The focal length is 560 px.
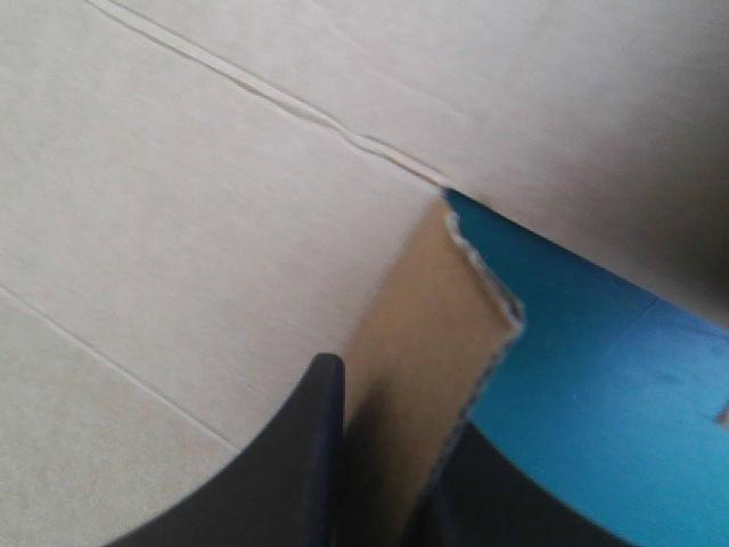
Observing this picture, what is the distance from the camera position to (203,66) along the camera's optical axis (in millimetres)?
166

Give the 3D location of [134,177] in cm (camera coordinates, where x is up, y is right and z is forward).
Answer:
(2.2, -7.3, 18.0)

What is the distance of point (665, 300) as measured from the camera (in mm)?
142

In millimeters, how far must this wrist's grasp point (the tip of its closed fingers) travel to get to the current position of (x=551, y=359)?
58

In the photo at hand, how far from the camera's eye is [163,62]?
170mm

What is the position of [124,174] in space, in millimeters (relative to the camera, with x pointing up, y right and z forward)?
(23, -76, 181)

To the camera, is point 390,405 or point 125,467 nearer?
point 390,405

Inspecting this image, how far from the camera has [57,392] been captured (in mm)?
206

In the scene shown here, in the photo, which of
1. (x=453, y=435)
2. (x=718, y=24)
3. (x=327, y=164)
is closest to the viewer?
(x=453, y=435)

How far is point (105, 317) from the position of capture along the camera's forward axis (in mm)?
194

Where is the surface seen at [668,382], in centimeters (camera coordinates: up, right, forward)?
(-3.5, 7.8, 14.5)

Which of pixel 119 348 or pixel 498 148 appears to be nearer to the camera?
pixel 498 148

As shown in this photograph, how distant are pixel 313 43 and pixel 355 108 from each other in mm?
21

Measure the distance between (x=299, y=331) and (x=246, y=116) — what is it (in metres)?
0.066

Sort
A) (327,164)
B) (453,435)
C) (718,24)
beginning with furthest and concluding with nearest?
(327,164)
(718,24)
(453,435)

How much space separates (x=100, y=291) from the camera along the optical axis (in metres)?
0.193

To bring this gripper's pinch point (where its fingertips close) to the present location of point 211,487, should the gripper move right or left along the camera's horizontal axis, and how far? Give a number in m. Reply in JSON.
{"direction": "left", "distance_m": 0.021}

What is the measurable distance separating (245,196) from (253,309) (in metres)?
0.035

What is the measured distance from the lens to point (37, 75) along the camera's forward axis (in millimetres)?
184

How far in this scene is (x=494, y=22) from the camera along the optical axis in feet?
0.461

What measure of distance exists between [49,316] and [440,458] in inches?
6.77

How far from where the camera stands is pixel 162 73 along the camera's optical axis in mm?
171

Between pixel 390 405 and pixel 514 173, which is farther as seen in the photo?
pixel 514 173

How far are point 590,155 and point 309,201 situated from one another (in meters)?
0.077

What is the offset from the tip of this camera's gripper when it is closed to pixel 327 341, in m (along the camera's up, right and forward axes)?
(0.003, -0.012, 0.049)

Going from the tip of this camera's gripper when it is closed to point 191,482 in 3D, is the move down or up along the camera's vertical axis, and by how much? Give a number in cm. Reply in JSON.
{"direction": "down", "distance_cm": 5.0}
